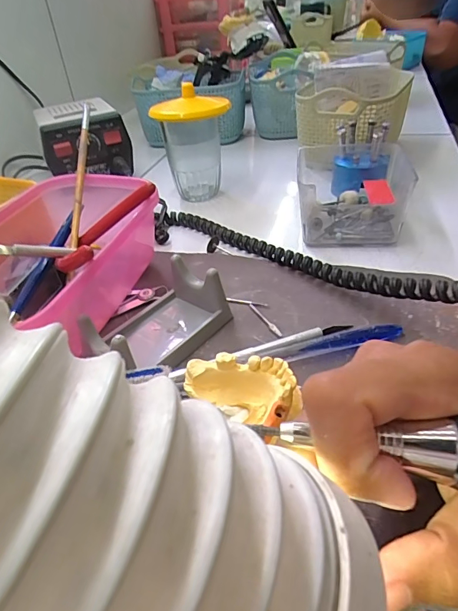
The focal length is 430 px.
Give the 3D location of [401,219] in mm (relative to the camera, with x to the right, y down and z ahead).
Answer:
(147, -73, 366)

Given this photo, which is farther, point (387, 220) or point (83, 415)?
point (387, 220)

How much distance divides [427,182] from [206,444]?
485mm

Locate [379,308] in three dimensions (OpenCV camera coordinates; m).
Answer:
(0.109, 0.002, 0.312)

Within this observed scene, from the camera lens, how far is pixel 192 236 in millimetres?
428

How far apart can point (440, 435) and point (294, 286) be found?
21.9 cm

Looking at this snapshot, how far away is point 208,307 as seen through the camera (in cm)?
31.1

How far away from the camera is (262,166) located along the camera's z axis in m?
0.63

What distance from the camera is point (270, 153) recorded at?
0.64 m

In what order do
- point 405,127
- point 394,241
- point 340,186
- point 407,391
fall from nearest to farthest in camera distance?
1. point 407,391
2. point 394,241
3. point 340,186
4. point 405,127

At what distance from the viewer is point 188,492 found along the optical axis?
67 mm

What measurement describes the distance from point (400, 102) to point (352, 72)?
0.06m

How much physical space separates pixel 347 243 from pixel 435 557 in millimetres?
292

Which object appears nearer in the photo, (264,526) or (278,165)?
(264,526)

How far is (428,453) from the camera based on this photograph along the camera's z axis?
13.1cm

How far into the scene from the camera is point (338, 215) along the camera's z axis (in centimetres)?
41.4

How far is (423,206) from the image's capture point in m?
0.43

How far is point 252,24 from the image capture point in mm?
603

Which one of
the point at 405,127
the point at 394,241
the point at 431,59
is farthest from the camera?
the point at 431,59

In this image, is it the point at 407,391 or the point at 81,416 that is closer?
the point at 81,416

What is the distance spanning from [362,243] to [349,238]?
0.01m

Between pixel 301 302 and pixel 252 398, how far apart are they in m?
0.11

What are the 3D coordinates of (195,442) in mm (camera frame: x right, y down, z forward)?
(-6, 24, 75)
